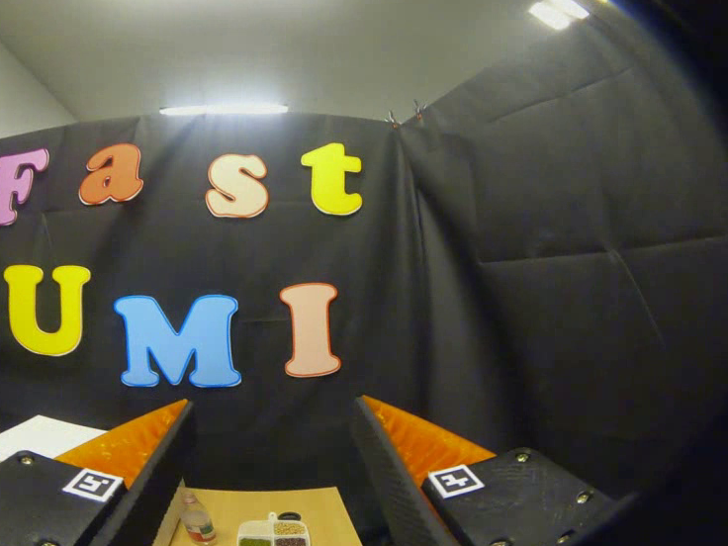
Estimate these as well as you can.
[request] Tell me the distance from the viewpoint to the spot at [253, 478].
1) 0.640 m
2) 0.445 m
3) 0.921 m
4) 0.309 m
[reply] 1)
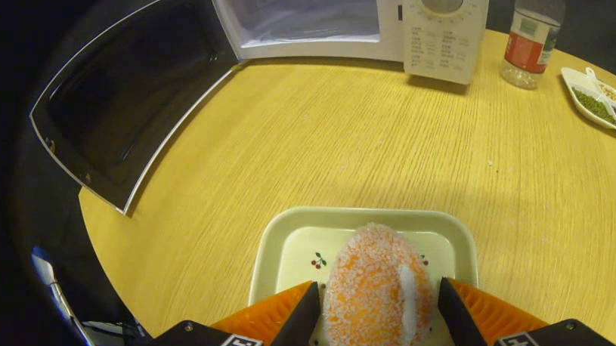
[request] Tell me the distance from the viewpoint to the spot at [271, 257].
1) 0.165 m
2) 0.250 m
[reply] 1)
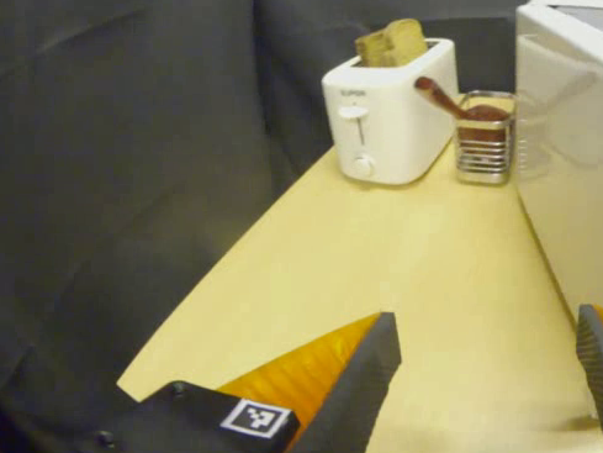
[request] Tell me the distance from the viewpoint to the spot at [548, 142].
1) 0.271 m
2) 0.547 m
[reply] 1)
